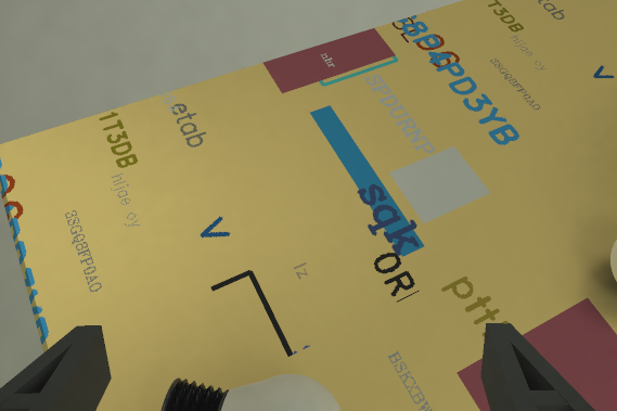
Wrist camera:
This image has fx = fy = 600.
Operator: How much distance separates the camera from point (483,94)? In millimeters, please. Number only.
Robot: 296
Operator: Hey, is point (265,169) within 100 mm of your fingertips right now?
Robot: No.
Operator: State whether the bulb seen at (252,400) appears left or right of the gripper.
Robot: left
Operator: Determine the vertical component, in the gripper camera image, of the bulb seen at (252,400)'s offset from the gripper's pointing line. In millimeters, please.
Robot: down by 52
